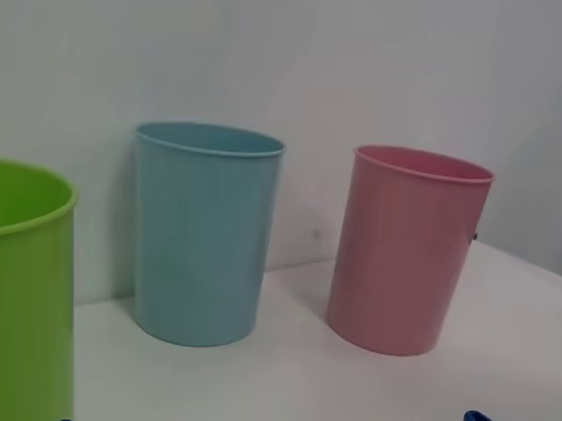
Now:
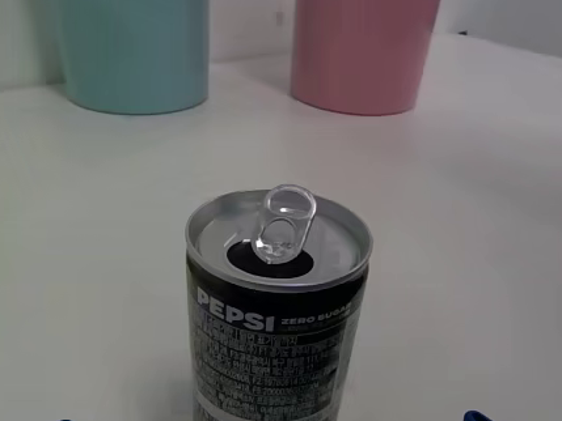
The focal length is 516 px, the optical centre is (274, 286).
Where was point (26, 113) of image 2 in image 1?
[99, 337]
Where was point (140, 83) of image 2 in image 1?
[203, 322]
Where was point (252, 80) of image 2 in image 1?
[292, 300]
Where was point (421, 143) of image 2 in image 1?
[445, 397]
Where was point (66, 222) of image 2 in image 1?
out of view
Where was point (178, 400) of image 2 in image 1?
out of view
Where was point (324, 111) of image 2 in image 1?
[358, 347]
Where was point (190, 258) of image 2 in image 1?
out of view
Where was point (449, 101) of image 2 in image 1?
[468, 336]
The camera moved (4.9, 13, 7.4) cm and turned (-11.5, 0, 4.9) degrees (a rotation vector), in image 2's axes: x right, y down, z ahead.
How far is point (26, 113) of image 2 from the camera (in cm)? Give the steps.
Same point in image 1: (99, 337)
Lens distortion: small
Without the rotation = (99, 337) rotated by (11.5, 0, -4.9) degrees = (100, 248)
Parallax in y = 248 - 113 = 135 px
Pixels from centre = 248 - 286 = -38 px
Depth = (focal length * move down - pixels from centre * move ahead) / parallax = (516 * 13 - (-38) * 7.4) / 135 = (6708 - (-281.2)) / 135 = 6989.2 / 135 = 51.8 cm
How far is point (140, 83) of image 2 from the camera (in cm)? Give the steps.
Same point in image 1: (203, 322)
Lens distortion: small
Without the rotation = (203, 322) rotated by (11.5, 0, -4.9) degrees = (202, 224)
Parallax in y = 224 - 83 = 141 px
Pixels from centre = 224 - 286 = -62 px
Depth = (focal length * move down - pixels from centre * move ahead) / parallax = (516 * 13 - (-62) * 7.4) / 141 = (6708 - (-458.8)) / 141 = 7166.8 / 141 = 50.8 cm
